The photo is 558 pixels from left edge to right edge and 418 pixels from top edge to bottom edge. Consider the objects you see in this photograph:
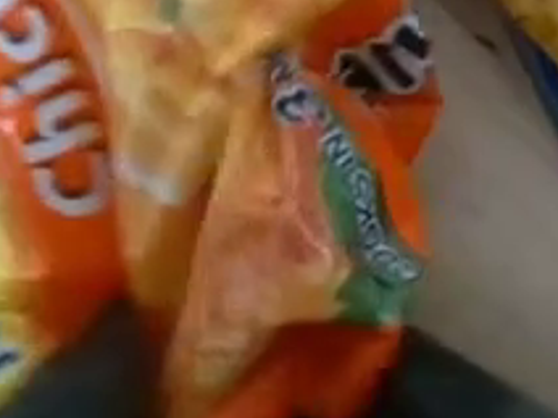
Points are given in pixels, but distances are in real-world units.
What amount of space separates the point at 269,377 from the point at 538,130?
51 mm

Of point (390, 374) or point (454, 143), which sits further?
point (454, 143)

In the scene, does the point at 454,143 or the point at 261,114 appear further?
the point at 454,143

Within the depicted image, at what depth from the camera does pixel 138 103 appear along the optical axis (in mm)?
88

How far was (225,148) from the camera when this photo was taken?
3.35 inches

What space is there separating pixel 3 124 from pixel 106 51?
0.01 metres

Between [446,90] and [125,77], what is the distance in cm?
4.9

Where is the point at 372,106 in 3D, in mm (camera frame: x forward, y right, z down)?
(97, 10, -11)

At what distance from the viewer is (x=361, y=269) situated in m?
0.08

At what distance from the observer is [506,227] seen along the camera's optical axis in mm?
115

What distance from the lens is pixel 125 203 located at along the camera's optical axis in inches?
3.49

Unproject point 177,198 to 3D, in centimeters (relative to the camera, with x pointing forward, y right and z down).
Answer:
(8.7, -1.1, -0.1)

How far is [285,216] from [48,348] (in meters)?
0.03

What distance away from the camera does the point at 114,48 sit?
0.09 meters

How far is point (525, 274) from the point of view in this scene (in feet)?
0.37

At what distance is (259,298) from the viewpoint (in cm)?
8.2

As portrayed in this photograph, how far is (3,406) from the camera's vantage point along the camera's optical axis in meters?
0.07

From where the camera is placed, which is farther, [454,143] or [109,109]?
[454,143]

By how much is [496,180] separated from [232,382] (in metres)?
0.05

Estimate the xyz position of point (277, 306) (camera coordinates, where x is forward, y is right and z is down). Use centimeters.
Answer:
(8.1, 0.0, 0.9)

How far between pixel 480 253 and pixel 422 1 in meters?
0.04
